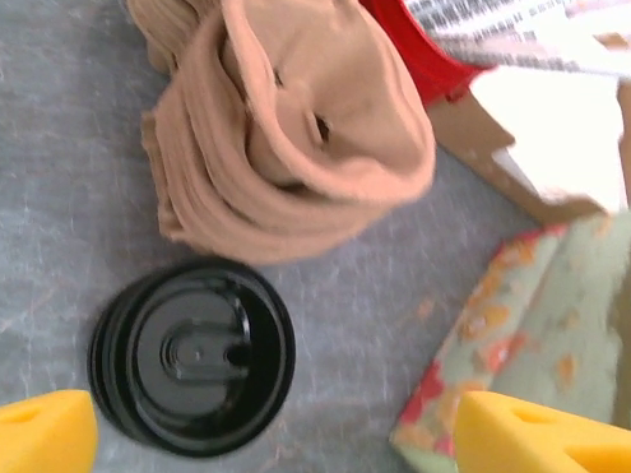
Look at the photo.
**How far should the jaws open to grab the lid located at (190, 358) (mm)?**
96 mm

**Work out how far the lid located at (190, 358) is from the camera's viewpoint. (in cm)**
23.8 cm

